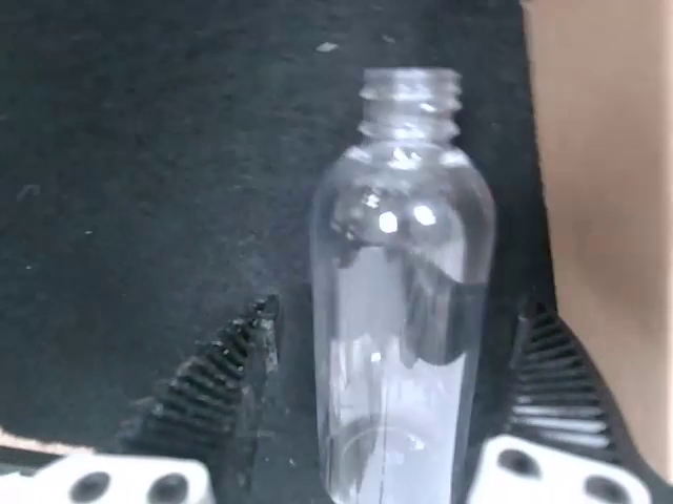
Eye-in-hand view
depth from camera for the cardboard box seen at x=599, y=156
No need to be exact.
Approximately 0.10 meters
distance from camera to the surface at x=604, y=152? No need to be exact.
Approximately 0.09 meters
How far away does the surface at x=212, y=71 sit from the point where this was shot? No need to be exact.
Approximately 0.11 meters
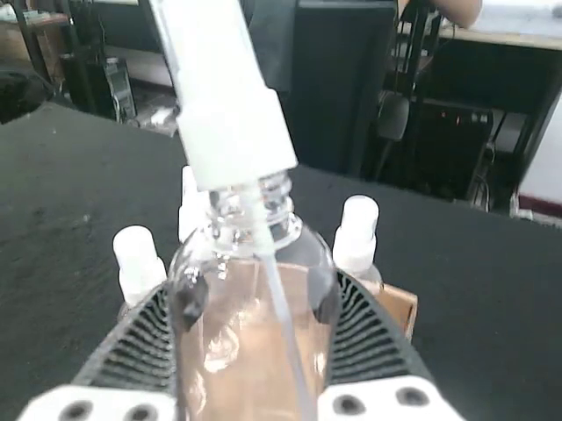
depth from camera for the bottle seen at x=250, y=333
No need to be exact.
Approximately 0.10 meters
distance from camera to the surface at x=510, y=147? No need to be exact.
Approximately 1.64 meters
How far away does the surface at x=338, y=290 sit from the point where this was shot? No need to be exact.
Approximately 0.11 meters
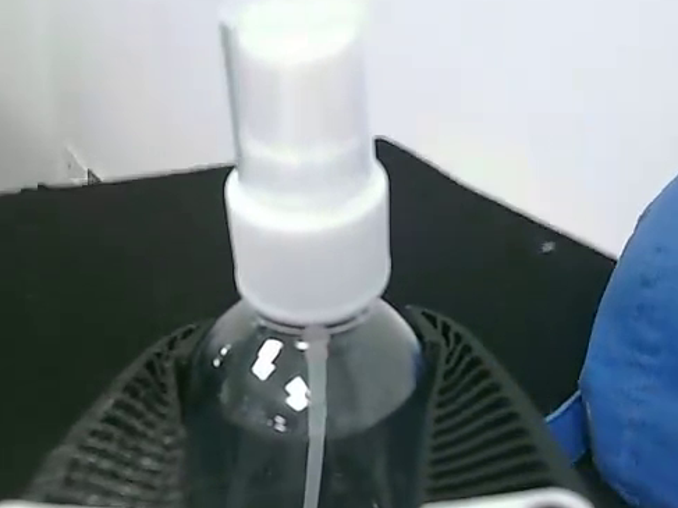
depth from camera for the surface at x=564, y=377
No need to be exact.
Approximately 0.27 meters
distance from camera to the surface at x=636, y=397? No need to be exact.
Approximately 0.20 meters
How far away does the surface at x=184, y=259 sit from the point where this was shot? No need to be exact.
Approximately 0.30 meters
